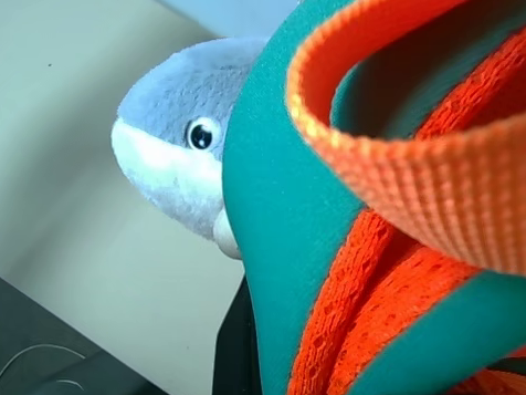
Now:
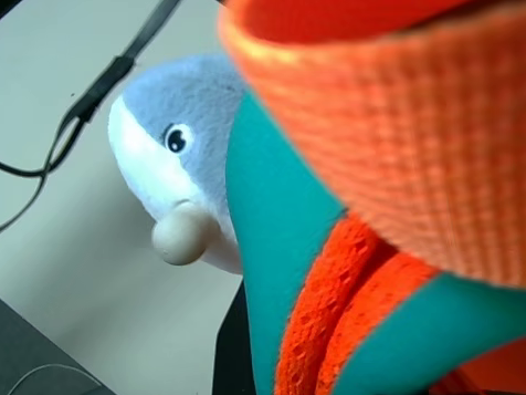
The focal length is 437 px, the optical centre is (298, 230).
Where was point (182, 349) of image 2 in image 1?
[172, 307]
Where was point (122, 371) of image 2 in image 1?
[114, 331]
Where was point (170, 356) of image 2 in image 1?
[161, 315]
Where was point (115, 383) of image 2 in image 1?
[108, 343]
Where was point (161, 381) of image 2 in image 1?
[153, 338]
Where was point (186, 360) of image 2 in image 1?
[176, 317]
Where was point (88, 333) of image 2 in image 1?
[79, 297]
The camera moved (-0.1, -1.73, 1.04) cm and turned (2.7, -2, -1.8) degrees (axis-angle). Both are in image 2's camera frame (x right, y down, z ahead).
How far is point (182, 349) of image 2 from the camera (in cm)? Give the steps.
Match in image 1: (172, 307)
Lens distortion: small
With the camera's turn undone = (172, 307) rotated by (-2.7, 2, 1.8) degrees = (185, 324)
Disparity in y = 324 - 349 = -25 px
Pixels from centre = 324 - 230 = 94 px
Depth = (focal length * move down - pixels from centre * move ahead) / disparity = (437 * (-1.73) - 94 * 1.04) / (-25) = (-756.01 - 97.76) / (-25) = -853.77 / (-25) = 34.2 cm
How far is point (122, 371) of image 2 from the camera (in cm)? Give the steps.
Match in image 1: (114, 331)
Lens distortion: small
With the camera's turn undone = (114, 331) rotated by (-2.7, 2, 1.8) degrees = (126, 346)
Disparity in y = 346 - 371 = -25 px
Pixels from centre = 346 - 230 = 116 px
Depth = (focal length * move down - pixels from centre * move ahead) / disparity = (437 * (-1.73) - 116 * 1.04) / (-25) = (-756.01 - 120.64) / (-25) = -876.65 / (-25) = 35.1 cm
